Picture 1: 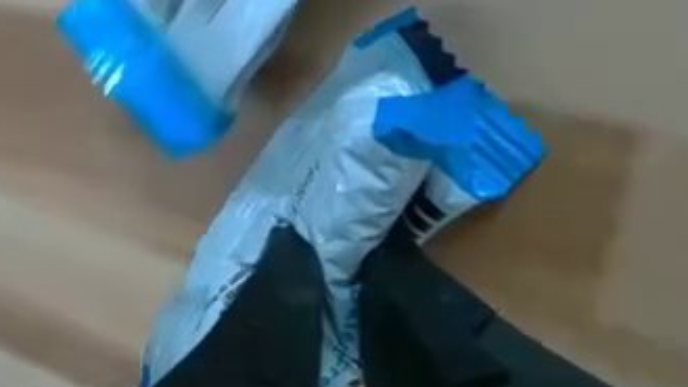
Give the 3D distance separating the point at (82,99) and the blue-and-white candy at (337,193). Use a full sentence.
The distance from the point at (82,99) to the blue-and-white candy at (337,193) is 4.7cm.

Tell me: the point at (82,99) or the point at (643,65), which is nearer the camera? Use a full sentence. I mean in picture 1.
Comparing the point at (82,99) with the point at (643,65), the nearer to the camera is the point at (643,65).

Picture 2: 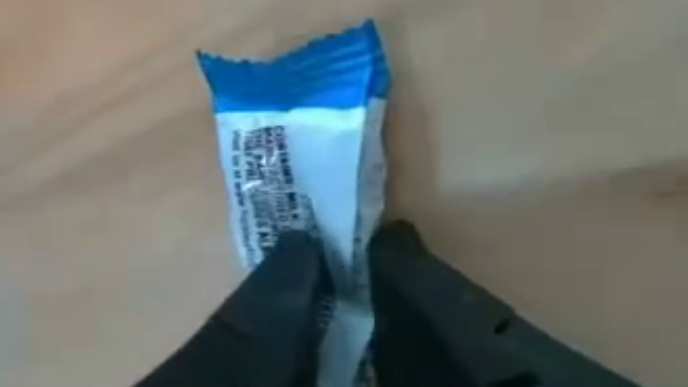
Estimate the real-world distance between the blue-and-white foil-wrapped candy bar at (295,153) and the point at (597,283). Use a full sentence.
The distance of the blue-and-white foil-wrapped candy bar at (295,153) from the point at (597,283) is about 4.3cm.

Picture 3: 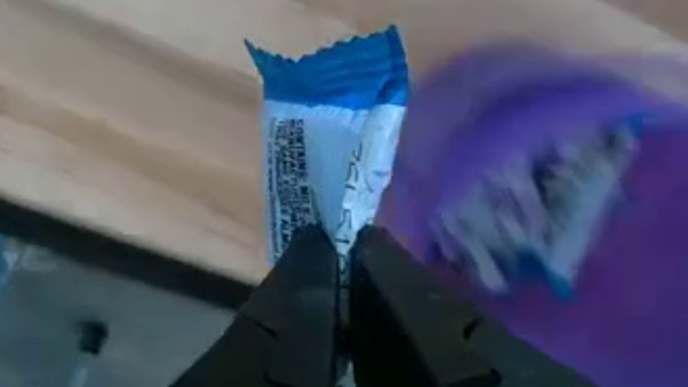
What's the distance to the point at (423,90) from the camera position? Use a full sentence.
Looking through the camera, the point at (423,90) is about 28.1cm away.

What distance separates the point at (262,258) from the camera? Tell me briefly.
The depth at the point at (262,258) is 32.8cm.

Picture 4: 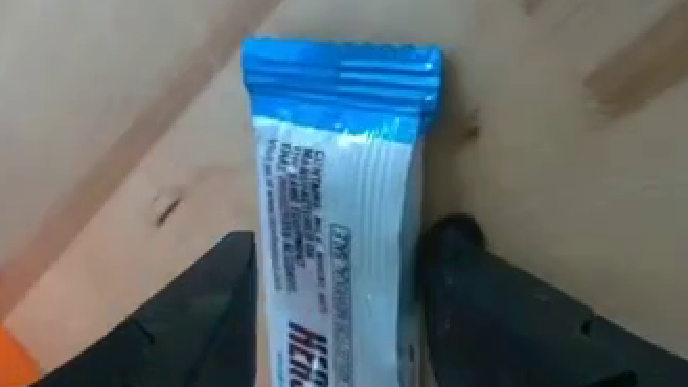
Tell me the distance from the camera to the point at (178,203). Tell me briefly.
The camera is separated from the point at (178,203) by 11.1cm.

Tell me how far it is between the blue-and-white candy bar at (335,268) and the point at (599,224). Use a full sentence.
The distance of the blue-and-white candy bar at (335,268) from the point at (599,224) is about 3.5cm.

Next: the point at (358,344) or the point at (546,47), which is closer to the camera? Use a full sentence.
In the comparison between the point at (358,344) and the point at (546,47), the closer to the camera is the point at (546,47).

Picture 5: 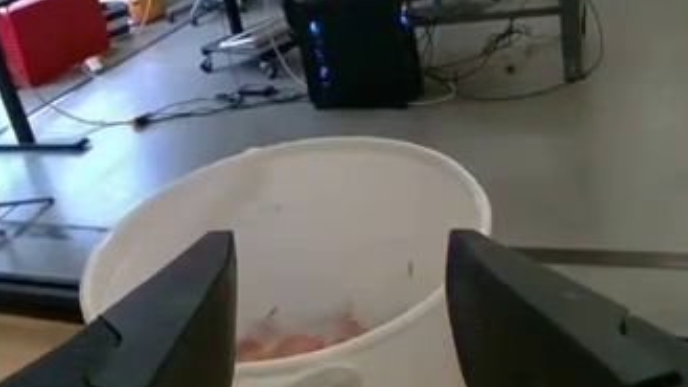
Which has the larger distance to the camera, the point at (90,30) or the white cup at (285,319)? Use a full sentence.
Looking at the point at (90,30) and the white cup at (285,319), the one further back is the point at (90,30).

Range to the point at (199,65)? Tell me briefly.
The point at (199,65) is at a depth of 415.9cm.

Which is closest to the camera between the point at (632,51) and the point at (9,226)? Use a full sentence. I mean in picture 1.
Of the point at (632,51) and the point at (9,226), the shallower in depth is the point at (632,51).

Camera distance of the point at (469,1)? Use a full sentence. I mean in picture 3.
The distance from the camera to the point at (469,1) comes out to 27.8cm.

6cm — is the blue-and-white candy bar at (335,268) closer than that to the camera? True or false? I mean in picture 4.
false

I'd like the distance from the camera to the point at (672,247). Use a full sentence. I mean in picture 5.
The point at (672,247) has a depth from the camera of 183.5cm.

